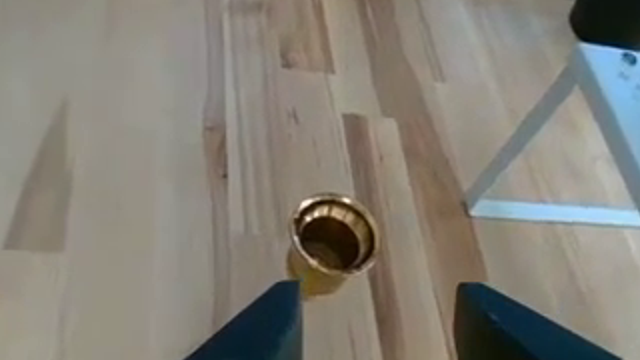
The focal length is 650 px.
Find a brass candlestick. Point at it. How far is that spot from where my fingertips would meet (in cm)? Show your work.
Where the fingertips would meet: at (392, 306), depth ≈ 10.9 cm
Brass candlestick: at (331, 223), depth ≈ 23.4 cm
Ahead = object depth − fingertip depth = 23.4 − 10.9 = 12.5 cm
Right of the fingertips ≈ -1.0 cm
Down from the fingertips ≈ -0.9 cm
Total distance = √(ahead² + right² + down²) = √(12.5² + (-1.0)² + (-0.9)²) = 12.6 cm
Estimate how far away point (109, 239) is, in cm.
37.6
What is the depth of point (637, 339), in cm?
44.9
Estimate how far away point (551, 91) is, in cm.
38.2
